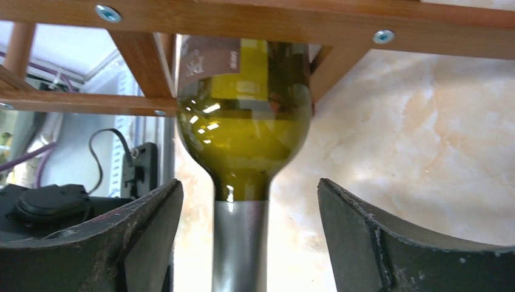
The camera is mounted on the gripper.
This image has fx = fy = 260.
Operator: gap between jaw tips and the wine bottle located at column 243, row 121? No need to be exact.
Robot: roughly 0.05 metres
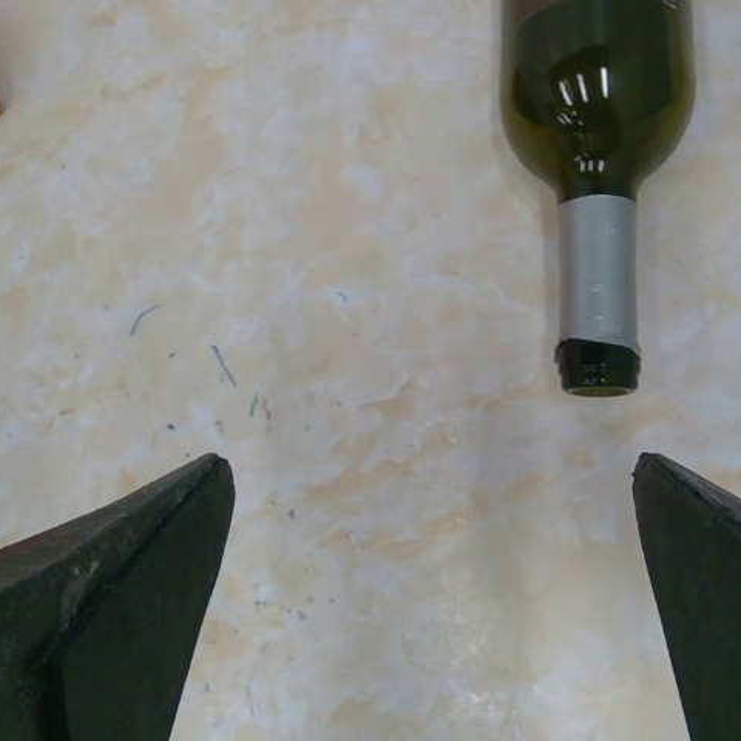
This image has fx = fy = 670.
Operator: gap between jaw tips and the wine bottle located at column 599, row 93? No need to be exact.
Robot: roughly 0.16 metres
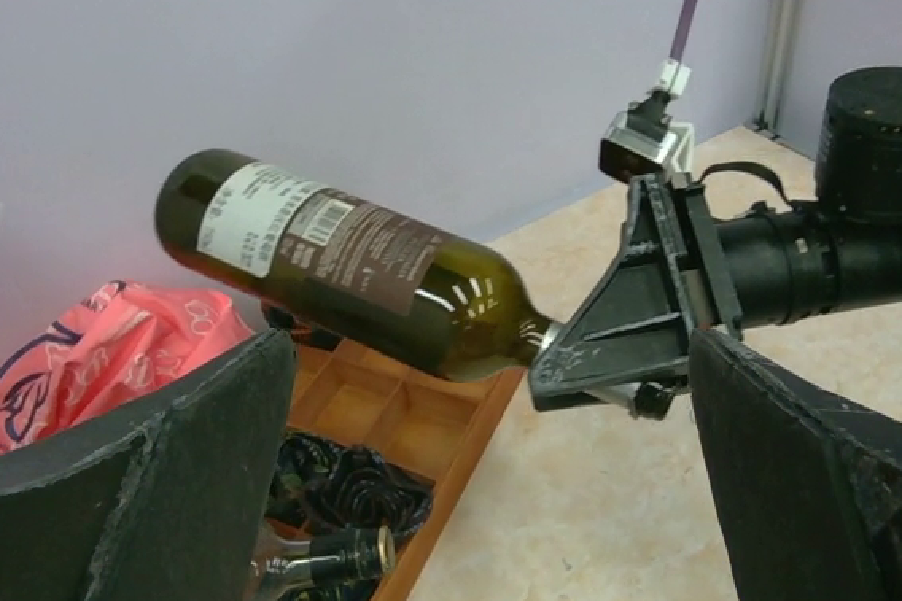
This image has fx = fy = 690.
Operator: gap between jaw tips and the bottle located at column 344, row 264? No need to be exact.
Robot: roughly 0.21 metres
